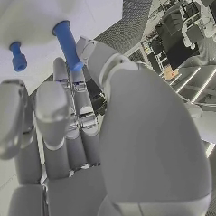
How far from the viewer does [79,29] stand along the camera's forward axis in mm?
146

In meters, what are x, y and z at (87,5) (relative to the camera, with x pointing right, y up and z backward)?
(-0.024, 0.090, -0.114)

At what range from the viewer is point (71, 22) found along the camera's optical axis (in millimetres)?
123

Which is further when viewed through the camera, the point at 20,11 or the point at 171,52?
the point at 171,52

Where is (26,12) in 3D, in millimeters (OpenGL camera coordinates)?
(-64, 58, -70)

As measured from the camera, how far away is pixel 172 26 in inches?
55.51

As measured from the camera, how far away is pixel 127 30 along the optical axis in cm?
29.1

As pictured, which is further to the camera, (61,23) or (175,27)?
(175,27)

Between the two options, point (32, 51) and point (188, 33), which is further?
point (188, 33)

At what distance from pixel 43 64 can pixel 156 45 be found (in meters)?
2.771

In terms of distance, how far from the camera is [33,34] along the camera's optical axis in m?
0.097

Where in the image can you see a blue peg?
(67, 44)

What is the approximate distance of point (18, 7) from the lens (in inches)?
2.41

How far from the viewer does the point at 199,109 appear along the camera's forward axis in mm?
349

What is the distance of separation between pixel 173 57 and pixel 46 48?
268.3cm

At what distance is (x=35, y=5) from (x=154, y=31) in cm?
282.8

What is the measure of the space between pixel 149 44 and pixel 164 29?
473mm

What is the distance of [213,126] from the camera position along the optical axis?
0.313 metres
